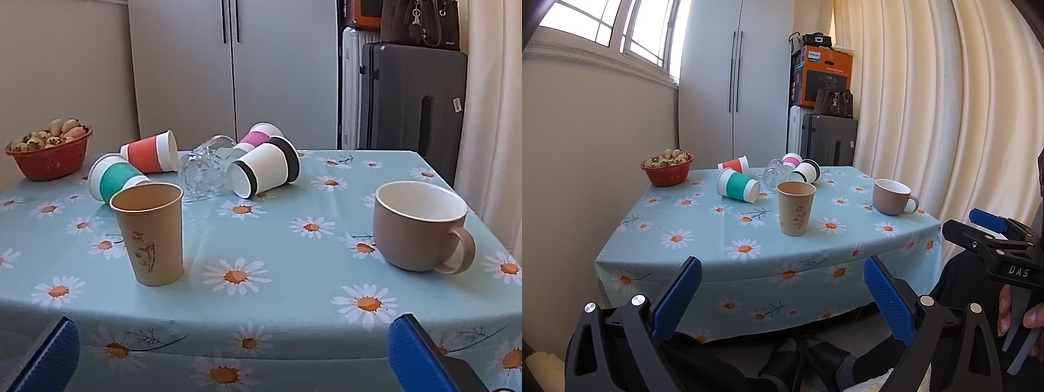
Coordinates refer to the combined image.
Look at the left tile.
The estimated width of the black-banded cup near (264, 170) is 7 cm.
The distance from the camera to the black-banded cup near (264, 170) is 54 cm.
The span of the black-banded cup near (264, 170) along its longest direction is 11 cm.
